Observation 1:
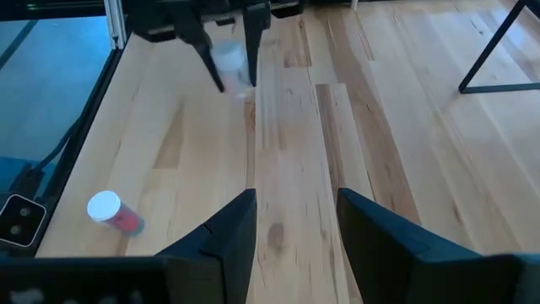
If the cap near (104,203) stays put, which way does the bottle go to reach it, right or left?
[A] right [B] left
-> [B] left
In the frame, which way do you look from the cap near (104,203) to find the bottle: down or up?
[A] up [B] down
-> [A] up
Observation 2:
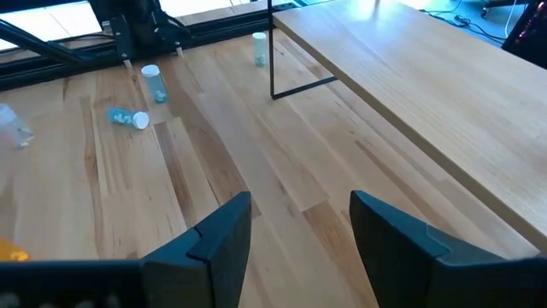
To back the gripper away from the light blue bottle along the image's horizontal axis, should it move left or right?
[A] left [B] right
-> [B] right
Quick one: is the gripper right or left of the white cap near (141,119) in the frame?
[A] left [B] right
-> [B] right
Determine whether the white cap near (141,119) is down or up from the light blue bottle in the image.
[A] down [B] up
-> [A] down
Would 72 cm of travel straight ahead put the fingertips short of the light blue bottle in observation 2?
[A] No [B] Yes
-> [A] No
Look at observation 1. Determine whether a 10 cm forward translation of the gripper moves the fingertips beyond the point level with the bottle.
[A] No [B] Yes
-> [A] No
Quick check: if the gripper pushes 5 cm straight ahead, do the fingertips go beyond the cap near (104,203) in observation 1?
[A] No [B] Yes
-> [A] No
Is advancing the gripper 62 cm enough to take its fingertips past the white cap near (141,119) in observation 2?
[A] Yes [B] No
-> [A] Yes
